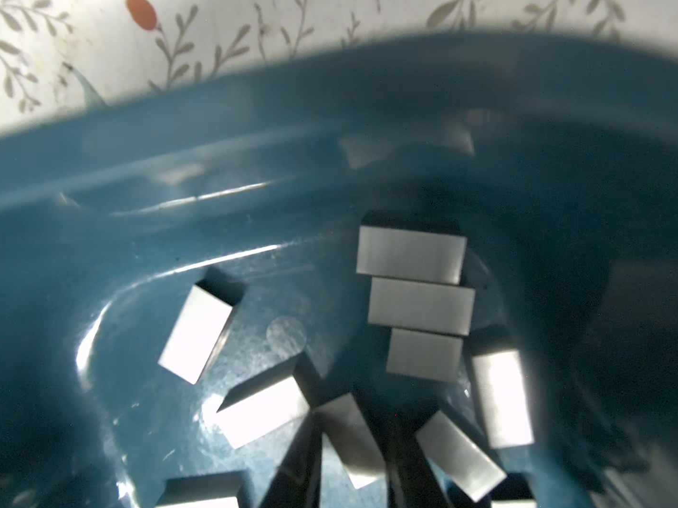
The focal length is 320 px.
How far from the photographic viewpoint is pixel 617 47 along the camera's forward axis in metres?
0.077

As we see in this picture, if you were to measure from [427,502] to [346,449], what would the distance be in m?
0.039

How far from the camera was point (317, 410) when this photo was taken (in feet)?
0.316

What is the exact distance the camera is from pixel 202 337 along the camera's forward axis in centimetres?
9.3

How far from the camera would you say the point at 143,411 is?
0.341 feet

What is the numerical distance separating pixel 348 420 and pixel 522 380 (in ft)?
0.165

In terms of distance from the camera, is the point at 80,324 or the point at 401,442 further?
the point at 80,324

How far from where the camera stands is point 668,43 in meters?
0.075

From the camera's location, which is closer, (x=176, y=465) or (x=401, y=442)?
(x=401, y=442)

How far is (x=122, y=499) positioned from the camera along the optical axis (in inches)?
4.26

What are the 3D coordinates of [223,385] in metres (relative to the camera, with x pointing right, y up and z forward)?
(-0.034, -0.037, 0.099)

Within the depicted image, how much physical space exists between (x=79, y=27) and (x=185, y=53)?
0.098 ft

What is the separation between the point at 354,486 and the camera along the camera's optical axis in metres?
0.102

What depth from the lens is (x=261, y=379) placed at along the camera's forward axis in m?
0.097

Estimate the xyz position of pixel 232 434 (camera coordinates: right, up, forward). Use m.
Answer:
(-0.032, -0.051, 0.099)

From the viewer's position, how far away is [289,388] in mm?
95

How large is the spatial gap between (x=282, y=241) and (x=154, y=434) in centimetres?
7.2

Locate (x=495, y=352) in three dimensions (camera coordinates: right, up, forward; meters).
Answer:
(0.043, -0.025, 0.086)

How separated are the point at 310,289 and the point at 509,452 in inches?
2.90
